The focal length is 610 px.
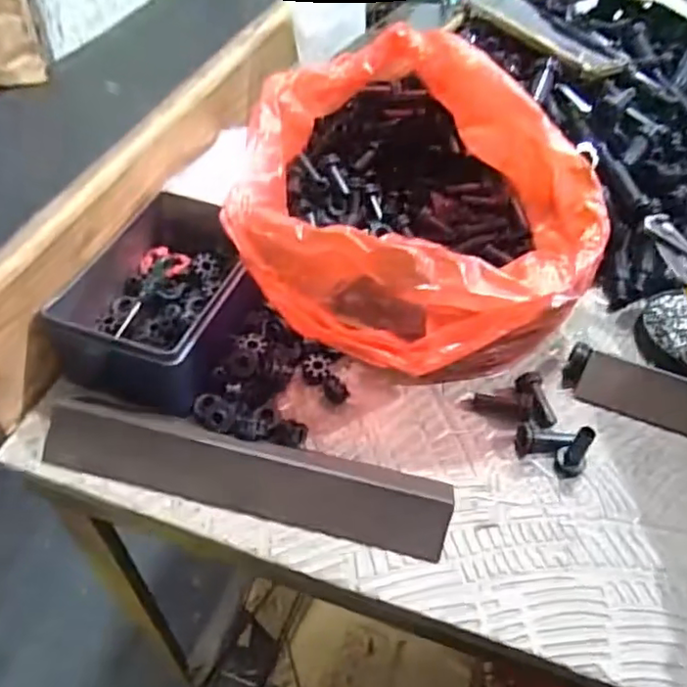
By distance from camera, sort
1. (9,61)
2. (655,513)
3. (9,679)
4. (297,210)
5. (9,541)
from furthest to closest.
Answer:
(9,61) > (9,541) > (9,679) > (297,210) > (655,513)

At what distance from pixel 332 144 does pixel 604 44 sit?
342 mm

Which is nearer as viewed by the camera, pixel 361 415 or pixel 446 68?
pixel 361 415

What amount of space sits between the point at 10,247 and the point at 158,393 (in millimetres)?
122

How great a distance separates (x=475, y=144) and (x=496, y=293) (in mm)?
178

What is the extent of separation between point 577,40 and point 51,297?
0.58m

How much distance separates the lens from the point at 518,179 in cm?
44.7

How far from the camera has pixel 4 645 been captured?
106.9 cm

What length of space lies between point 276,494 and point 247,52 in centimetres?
40.0

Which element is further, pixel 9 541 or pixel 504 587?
pixel 9 541

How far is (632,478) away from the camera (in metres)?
0.39

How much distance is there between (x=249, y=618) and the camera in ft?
3.40

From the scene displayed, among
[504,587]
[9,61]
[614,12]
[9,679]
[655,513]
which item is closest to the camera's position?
[504,587]

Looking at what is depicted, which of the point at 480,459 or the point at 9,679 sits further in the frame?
the point at 9,679

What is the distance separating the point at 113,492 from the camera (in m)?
0.36

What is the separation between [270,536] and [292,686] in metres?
0.69

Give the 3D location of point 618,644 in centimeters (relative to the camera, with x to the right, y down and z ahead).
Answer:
(14.3, 15.6, 31.9)

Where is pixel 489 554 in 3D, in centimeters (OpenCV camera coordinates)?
(8.3, 12.0, 34.9)

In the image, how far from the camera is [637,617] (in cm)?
32.9

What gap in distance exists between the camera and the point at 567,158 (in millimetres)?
410

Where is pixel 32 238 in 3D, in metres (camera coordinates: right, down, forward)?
(-0.181, -0.061, 0.359)

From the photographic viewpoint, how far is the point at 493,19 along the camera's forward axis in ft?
2.03

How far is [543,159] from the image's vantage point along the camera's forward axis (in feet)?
1.37
